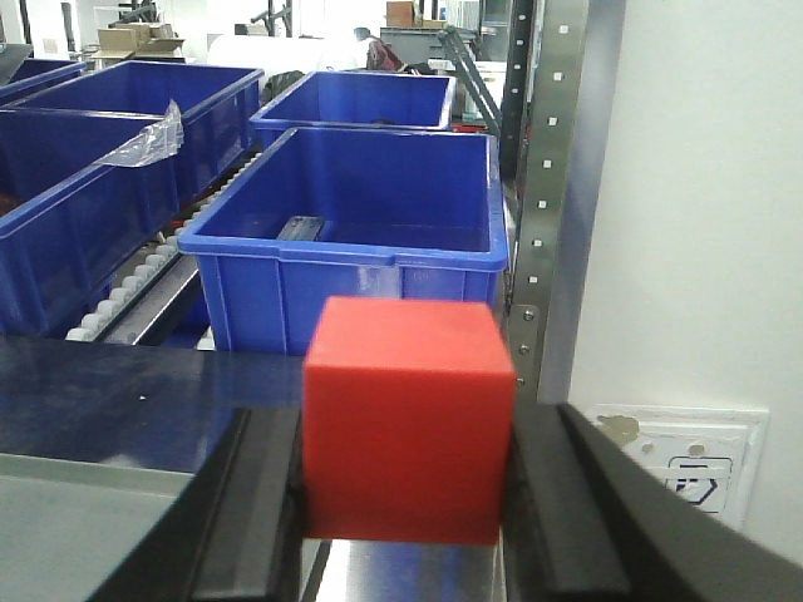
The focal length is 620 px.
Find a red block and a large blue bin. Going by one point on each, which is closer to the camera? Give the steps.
Red block: pixel (410, 379), depth ~ 9.3 cm
Large blue bin: pixel (88, 213), depth ~ 83.1 cm
Comparison: 9.3 < 83.1
Closer: red block
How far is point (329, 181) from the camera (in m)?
1.06
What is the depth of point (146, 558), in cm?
7.5
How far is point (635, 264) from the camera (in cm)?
82.9
